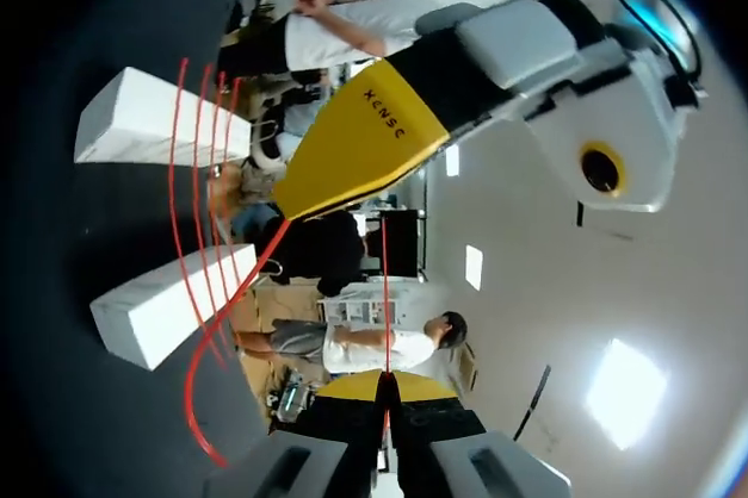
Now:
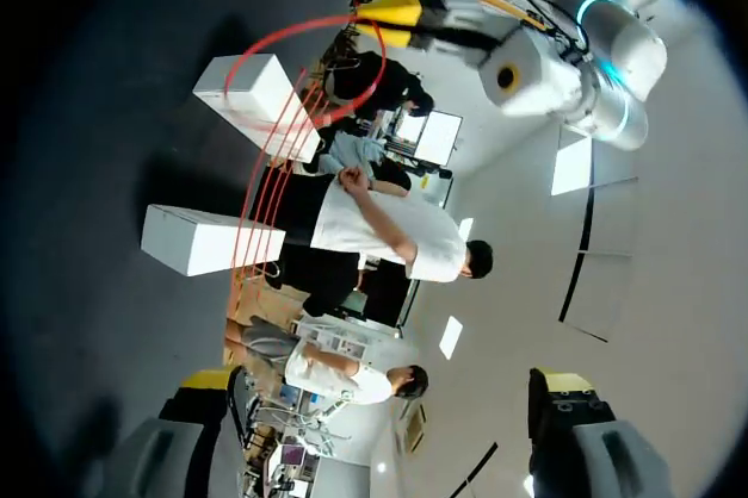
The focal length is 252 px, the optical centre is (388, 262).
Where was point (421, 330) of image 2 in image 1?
[443, 269]
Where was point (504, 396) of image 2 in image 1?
[543, 315]
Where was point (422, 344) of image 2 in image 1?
[449, 282]
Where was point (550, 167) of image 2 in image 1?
hidden
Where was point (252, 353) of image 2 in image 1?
[286, 355]
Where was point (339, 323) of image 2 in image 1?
[362, 287]
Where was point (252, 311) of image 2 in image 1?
[273, 313]
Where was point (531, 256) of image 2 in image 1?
[529, 167]
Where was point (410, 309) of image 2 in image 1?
[426, 250]
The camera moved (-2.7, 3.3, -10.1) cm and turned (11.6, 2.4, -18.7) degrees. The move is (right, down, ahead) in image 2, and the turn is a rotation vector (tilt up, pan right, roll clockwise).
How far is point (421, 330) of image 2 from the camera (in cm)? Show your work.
Match in image 1: (443, 269)
Lens distortion: small
Without the rotation = (443, 269) rotated by (-11.6, -2.4, 18.7) degrees = (420, 336)
Parallax in y = 336 − 330 = 6 px, too small to triangulate
Depth by eye ≈ 529.8 cm
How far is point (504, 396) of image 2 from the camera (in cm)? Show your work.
Match in image 1: (543, 315)
Lens distortion: too large to triangulate
Depth by eye ≈ 197.5 cm
